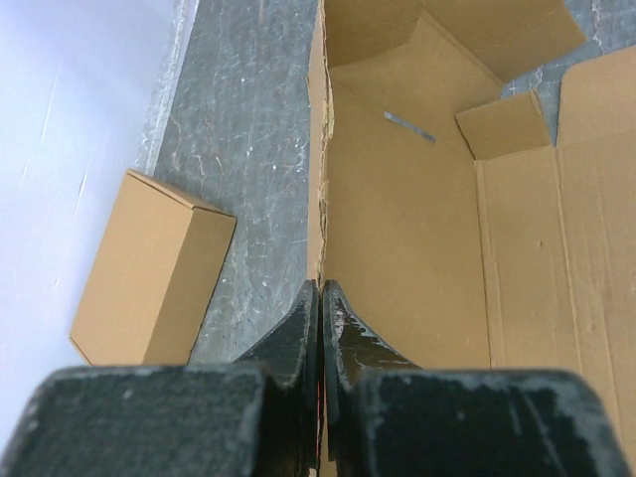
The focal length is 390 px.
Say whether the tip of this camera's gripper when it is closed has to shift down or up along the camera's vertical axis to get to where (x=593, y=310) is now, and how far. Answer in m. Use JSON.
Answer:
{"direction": "down", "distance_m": 0.031}

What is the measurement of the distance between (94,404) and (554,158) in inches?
12.95

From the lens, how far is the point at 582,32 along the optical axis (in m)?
0.273

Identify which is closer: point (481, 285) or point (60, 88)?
point (481, 285)

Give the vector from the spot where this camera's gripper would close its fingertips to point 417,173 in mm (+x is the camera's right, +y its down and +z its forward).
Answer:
(67, -64, 118)

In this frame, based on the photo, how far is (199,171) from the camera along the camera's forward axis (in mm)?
544

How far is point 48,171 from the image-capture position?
510 mm

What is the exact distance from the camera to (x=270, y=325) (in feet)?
1.399

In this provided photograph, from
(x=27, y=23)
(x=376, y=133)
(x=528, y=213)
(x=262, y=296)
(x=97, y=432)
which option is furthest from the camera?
(x=27, y=23)

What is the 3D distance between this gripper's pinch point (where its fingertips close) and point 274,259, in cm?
29.4

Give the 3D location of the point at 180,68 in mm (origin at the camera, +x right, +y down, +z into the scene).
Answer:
(-230, -271, 614)

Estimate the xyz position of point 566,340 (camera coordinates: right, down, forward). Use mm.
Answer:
(171, 72, 271)

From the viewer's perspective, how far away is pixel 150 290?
460 mm

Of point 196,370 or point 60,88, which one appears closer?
point 196,370

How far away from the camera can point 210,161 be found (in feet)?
1.750

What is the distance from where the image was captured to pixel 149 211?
19.13 inches

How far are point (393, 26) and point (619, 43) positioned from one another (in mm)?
180

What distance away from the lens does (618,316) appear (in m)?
0.254

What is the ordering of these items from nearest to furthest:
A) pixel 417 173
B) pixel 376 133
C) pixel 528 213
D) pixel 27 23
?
pixel 376 133, pixel 417 173, pixel 528 213, pixel 27 23

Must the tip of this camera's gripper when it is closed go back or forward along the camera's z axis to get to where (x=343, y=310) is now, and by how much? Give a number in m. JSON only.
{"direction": "back", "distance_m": 0.039}

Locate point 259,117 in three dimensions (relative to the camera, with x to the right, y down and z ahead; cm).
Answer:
(-8.1, -15.2, 48.9)

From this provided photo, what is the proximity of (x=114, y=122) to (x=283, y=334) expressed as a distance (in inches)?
23.14

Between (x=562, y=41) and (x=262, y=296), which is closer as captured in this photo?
(x=562, y=41)

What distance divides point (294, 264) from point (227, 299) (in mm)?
111

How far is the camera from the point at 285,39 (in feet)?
1.588

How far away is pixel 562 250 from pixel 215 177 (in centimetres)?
41.2

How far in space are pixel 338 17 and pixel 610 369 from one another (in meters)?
0.277
